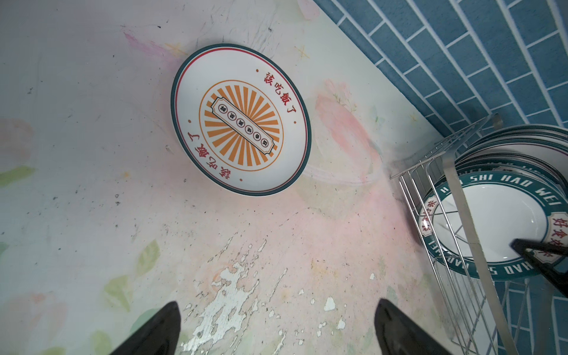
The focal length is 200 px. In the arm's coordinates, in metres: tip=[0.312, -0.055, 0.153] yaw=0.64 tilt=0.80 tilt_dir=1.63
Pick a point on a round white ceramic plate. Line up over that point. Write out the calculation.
Round white ceramic plate: pixel (239, 112)
Going straight down, the gripper lands at: (208, 266)
Gap right in the picture ≈ 0.028 m
Gap up in the picture ≈ 0.178 m
Picture right, in the arm's axes = (cos(yaw), sin(yaw)) = (cos(0.64), sin(0.64)) = (0.802, 0.597)
Picture up, in the arm's axes = (-sin(yaw), cos(yaw)) = (-0.597, 0.802)
Move = gap right × picture right + gap up × picture up = 0.028 × (0.802, 0.597) + 0.178 × (-0.597, 0.802) = (-0.084, 0.159) m
New position = tip + move = (0.312, -0.055) + (-0.084, 0.159) = (0.228, 0.104) m
Distance to move = √((-0.084)² + 0.159²) = 0.180 m
Already lined up (within 0.02 m)? 0.180 ≥ 0.02, so no
